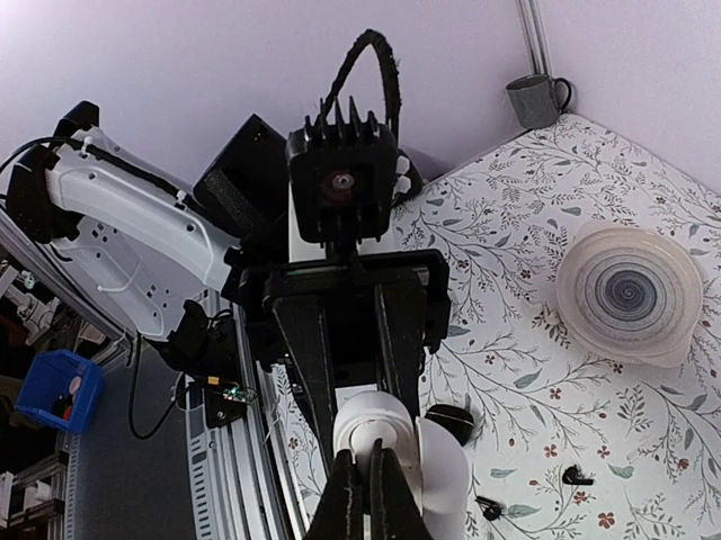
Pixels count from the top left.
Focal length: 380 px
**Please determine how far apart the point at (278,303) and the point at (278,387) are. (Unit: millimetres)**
approx. 384 mm

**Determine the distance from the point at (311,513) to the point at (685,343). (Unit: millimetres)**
approx. 450 mm

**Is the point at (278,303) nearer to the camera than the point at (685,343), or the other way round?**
the point at (278,303)

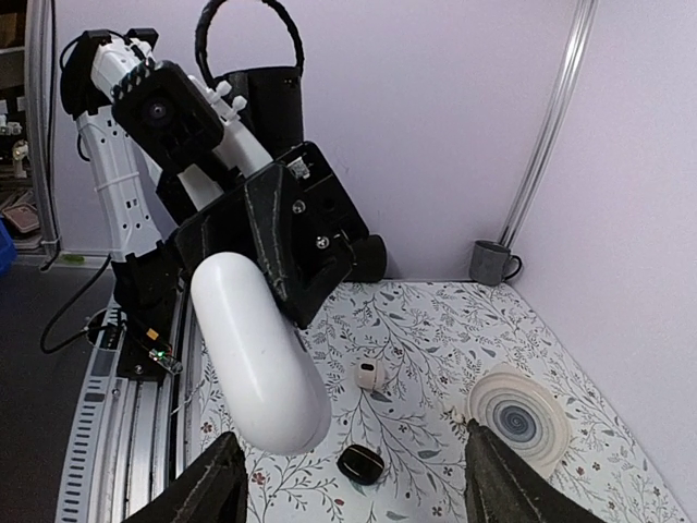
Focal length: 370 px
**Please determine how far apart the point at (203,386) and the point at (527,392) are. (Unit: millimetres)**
approx. 508 mm

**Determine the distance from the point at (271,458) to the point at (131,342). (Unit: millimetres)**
approx. 265 mm

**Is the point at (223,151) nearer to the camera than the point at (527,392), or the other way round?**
the point at (223,151)

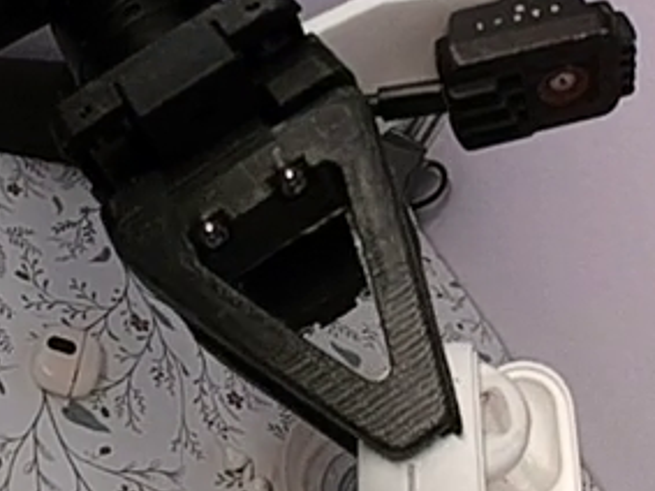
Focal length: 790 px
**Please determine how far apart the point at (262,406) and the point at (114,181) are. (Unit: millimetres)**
approx. 408 mm

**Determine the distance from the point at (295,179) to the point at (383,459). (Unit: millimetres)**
approx. 62 mm

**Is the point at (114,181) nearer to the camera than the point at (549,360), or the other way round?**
the point at (114,181)

